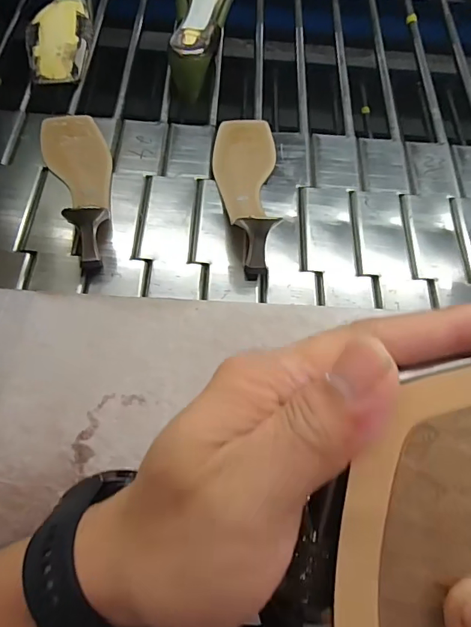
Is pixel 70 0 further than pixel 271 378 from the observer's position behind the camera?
Yes

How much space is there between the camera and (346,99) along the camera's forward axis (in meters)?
0.664

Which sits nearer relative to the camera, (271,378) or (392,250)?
(271,378)

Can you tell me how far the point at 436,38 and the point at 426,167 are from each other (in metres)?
0.312

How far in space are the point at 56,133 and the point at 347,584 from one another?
1.926 ft

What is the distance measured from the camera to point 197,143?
1.940ft

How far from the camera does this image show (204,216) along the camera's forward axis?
0.537 meters

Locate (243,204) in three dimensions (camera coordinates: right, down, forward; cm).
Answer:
(0.9, -12.8, 53.2)

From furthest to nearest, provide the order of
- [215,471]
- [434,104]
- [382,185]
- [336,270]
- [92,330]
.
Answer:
[434,104] → [382,185] → [336,270] → [92,330] → [215,471]

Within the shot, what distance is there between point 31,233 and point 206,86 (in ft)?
1.156

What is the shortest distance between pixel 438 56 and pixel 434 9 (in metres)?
0.130

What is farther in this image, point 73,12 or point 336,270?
point 73,12

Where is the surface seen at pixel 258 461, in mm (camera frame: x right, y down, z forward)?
(6, 41, 126)

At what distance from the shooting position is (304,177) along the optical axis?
581 millimetres

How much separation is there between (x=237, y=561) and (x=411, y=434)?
2.49 inches

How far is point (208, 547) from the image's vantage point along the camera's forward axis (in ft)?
0.401

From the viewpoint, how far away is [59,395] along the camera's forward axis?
367mm

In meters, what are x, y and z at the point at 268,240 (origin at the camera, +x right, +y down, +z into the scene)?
(0.039, -0.086, 0.535)

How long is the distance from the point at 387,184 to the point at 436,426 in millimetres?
508

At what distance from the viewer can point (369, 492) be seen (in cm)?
14.0

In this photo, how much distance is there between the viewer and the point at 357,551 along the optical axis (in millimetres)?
141

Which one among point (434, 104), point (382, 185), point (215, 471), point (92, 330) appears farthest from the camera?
point (434, 104)

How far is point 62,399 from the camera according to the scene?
0.366 metres
